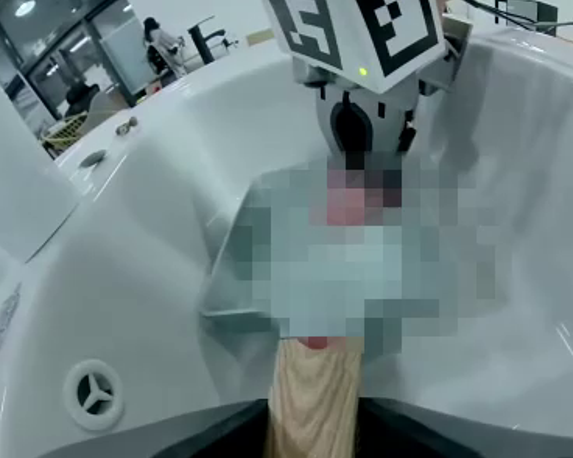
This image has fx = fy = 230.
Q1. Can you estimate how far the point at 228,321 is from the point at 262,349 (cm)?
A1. ~3.7 centimeters

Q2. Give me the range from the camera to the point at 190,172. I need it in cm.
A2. ~23.5 centimeters

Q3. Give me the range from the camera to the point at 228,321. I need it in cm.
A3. ~14.3 centimeters

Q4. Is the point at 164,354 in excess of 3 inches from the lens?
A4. Yes

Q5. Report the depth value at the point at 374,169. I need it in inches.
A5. ~8.0 inches

